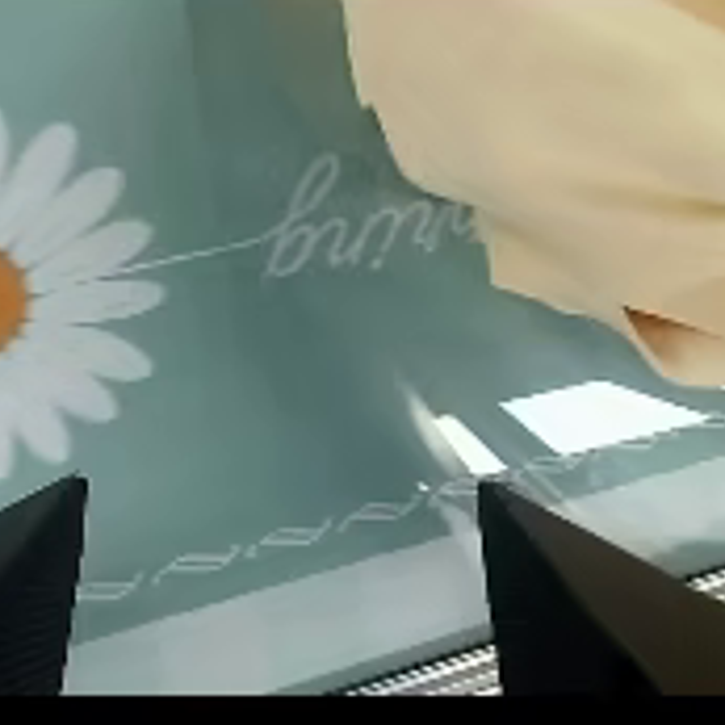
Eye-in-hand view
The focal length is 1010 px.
quick q: the surface at (240, 454) farther from cam than the surface at (701, 437)?
(A) Yes
(B) No
(B) No
Could you work out the distance between the surface at (102, 601) and the surface at (240, 454)?
(A) 25 cm
(B) 7 cm
(C) 13 cm
(D) 4 cm
(B) 7 cm
distance from camera to the surface at (333, 467)?
(A) 37 cm
(B) 21 cm
(A) 37 cm
